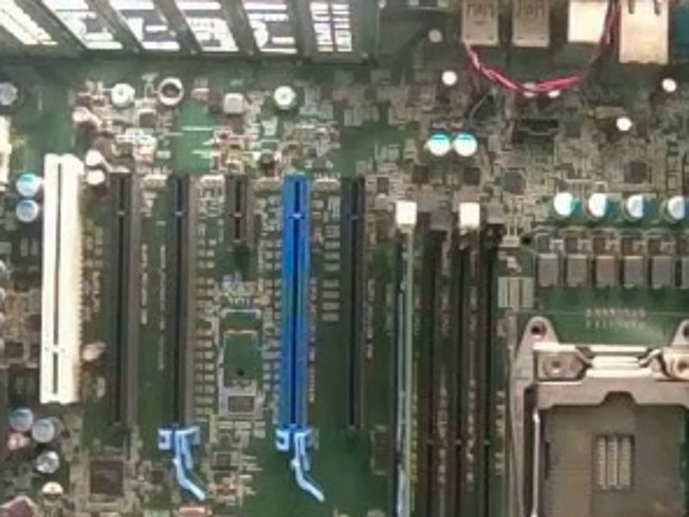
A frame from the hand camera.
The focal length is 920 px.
(1) So how far away from us is point (657, 73) in this picture? Report lengths in centimeters. Roughly is fine. Digits only.
Solution: 34
(2) Depth of point (522, 425) from the viewer? Report lengths in centimeters. Roughly is fine. Digits only.
Solution: 33
(3) What's the range from the camera to point (91, 173)? Report lengths in centimeters. Roughly is fine. Digits only.
Solution: 33
(4) Camera distance of point (150, 133)? Report lengths in centimeters. Roughly is fine. Digits only.
Solution: 34
(5) Work out how far point (489, 313) is from the camera's viewpoint. Report lengths in centimeters. Roughly is fine. Digits only.
Solution: 33
(6) Estimate how far from the lens point (580, 436) is. Report lengths in centimeters. Roughly is fine. Digits only.
Solution: 33
